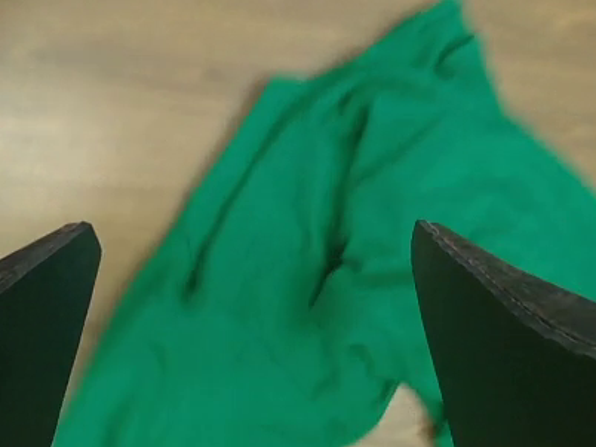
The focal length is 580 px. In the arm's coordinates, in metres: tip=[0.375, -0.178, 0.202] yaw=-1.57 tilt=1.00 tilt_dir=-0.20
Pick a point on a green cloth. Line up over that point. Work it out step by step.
Green cloth: at (261, 345)
Going straight down, the gripper lands at: (171, 227)
Offset right in the image ≈ 0.053 m
Offset up in the image ≈ -0.069 m
Image right, in the arm's axes = (cos(yaw), sin(yaw)) = (cos(-1.57), sin(-1.57)) = (0.001, -1.000)
Image up, in the arm's axes = (-sin(yaw), cos(yaw)) = (1.000, 0.001)
Move = offset right × image right + offset up × image up = 0.053 × (0.001, -1.000) + (-0.069) × (1.000, 0.001) = (-0.069, -0.053) m
New position = tip + move = (0.375, -0.178) + (-0.069, -0.053) = (0.306, -0.231) m
Length of the move = √((-0.069)² + (-0.053)²) = 0.087 m
Lined up to begin with (within 0.02 m)? 0.087 ≥ 0.02, so no
